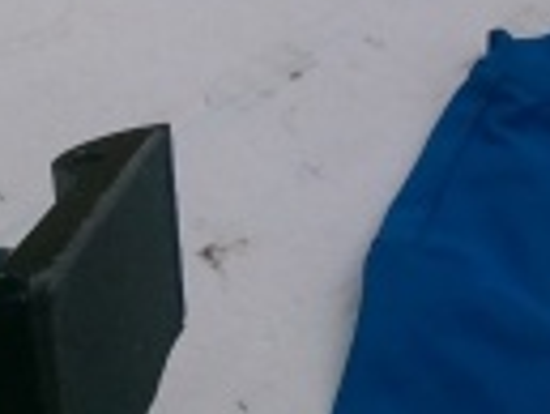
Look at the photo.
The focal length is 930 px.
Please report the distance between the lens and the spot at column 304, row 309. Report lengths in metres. It's 0.226 metres away.
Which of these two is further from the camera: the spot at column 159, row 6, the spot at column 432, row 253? the spot at column 159, row 6
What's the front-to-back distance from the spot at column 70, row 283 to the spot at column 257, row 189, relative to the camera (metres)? I'd say 0.174 metres.
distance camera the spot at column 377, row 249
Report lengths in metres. Approximately 0.230 metres.
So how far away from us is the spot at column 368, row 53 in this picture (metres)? The spot at column 368, row 53 sits about 0.300 metres away.
